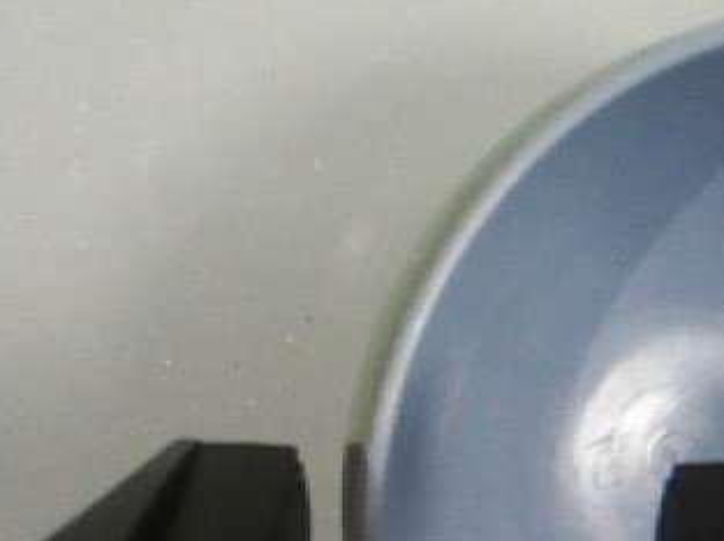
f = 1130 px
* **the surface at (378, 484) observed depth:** 14.8 centimeters
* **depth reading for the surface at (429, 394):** 18.3 centimeters
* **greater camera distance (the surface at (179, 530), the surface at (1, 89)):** the surface at (1, 89)
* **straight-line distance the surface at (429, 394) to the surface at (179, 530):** 8.3 centimeters
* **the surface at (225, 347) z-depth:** 20.8 centimeters
